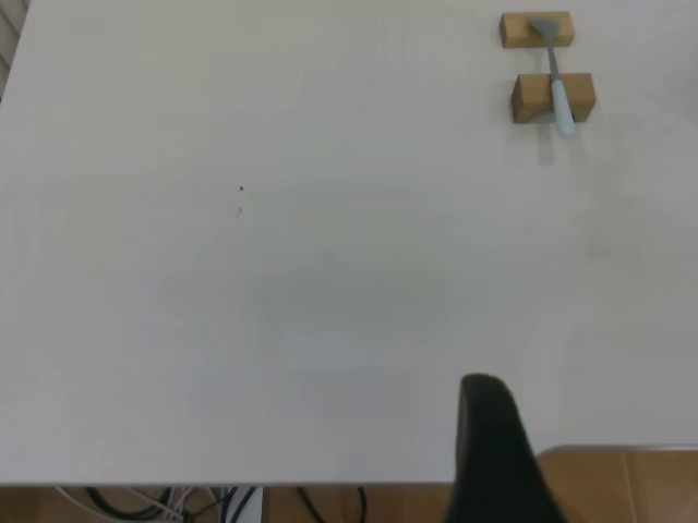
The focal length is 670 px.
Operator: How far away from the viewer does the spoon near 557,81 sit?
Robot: Around 563 mm
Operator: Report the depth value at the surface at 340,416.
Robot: Around 484 mm
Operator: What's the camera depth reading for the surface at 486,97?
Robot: Around 604 mm
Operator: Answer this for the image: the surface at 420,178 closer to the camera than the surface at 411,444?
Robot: No
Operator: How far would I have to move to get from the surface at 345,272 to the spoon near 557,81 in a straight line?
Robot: Around 241 mm
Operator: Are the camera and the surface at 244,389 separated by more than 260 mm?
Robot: Yes
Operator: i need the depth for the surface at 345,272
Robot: Around 532 mm
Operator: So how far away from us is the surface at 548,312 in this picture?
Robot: Around 517 mm
